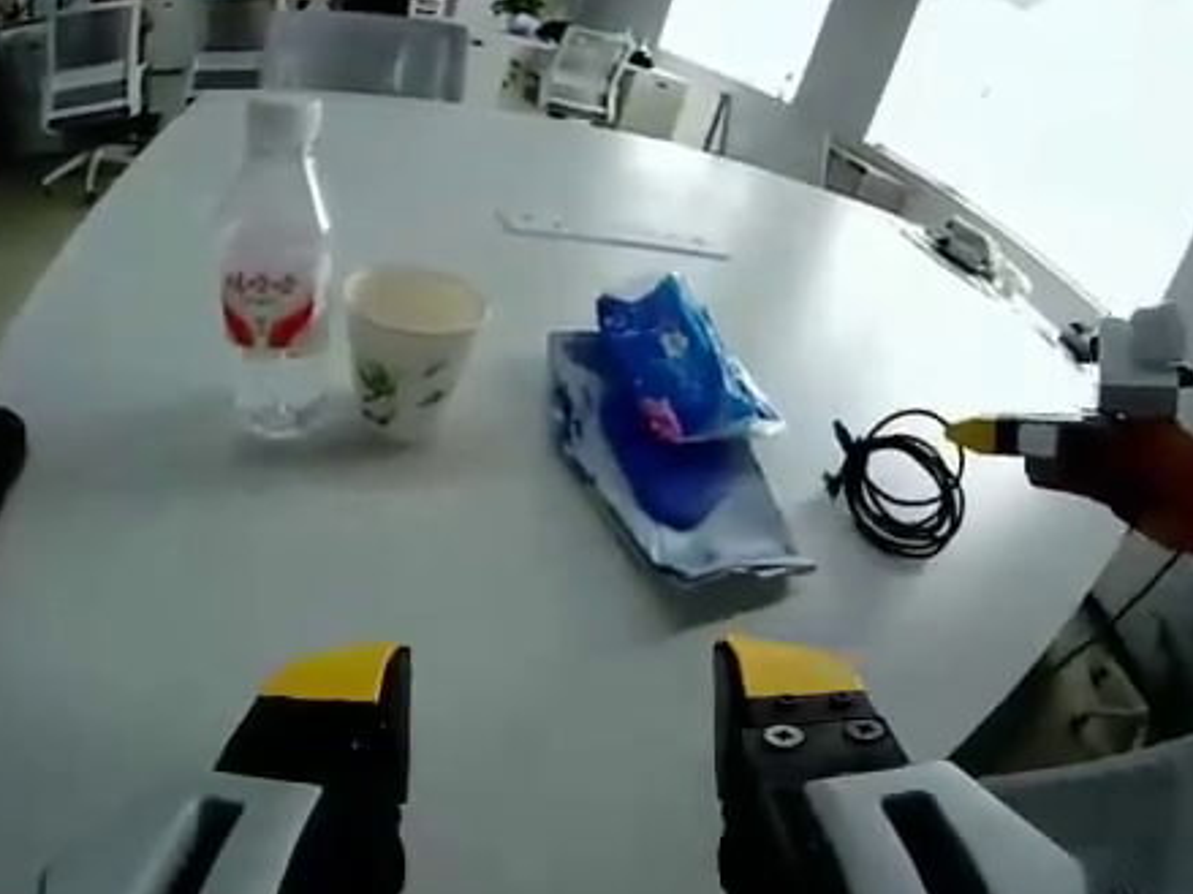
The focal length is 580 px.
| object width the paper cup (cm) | 6.2 |
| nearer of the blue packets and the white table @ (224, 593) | white table |
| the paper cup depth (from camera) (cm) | 26.0 |
